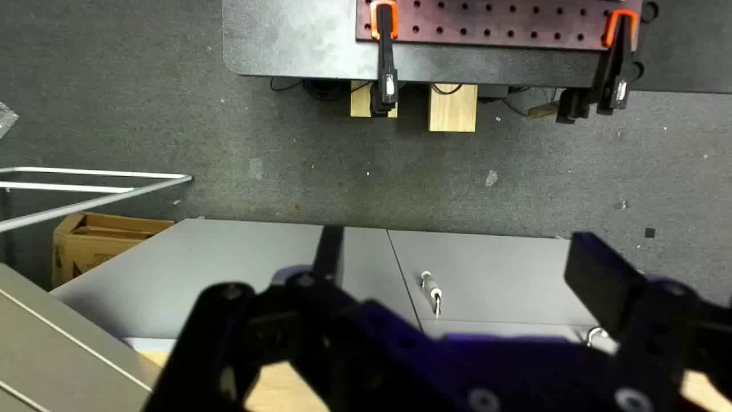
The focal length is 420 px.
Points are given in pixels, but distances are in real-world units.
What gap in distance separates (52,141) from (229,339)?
1391mm

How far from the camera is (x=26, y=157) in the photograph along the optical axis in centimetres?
117.6

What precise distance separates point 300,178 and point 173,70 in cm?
45.2

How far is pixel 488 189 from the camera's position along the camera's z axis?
1248 mm

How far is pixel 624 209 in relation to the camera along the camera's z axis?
1.273 metres

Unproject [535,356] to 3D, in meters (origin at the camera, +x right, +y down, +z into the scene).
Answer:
(0.037, 0.032, 0.092)

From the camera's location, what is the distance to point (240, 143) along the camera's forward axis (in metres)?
1.193

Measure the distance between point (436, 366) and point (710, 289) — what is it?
1647 millimetres

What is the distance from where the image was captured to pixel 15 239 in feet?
4.082

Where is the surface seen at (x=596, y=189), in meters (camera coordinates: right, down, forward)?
(0.685, -0.056, 1.260)

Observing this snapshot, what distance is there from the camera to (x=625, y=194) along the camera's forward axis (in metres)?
1.267

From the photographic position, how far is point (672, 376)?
0.076m

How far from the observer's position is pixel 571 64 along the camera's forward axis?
0.445 m

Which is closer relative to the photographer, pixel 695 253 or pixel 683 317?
pixel 683 317

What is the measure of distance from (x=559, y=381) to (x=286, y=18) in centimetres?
42.4

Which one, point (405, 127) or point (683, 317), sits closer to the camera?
point (683, 317)
